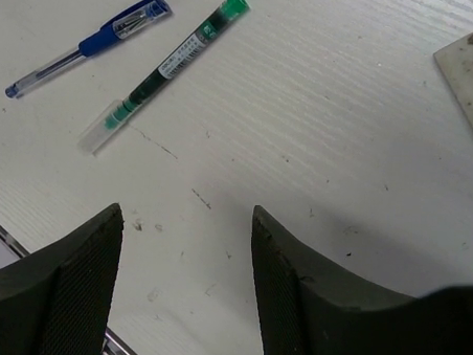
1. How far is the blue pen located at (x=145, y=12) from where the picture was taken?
22.4cm
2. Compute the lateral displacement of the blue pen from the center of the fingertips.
left by 2.6cm
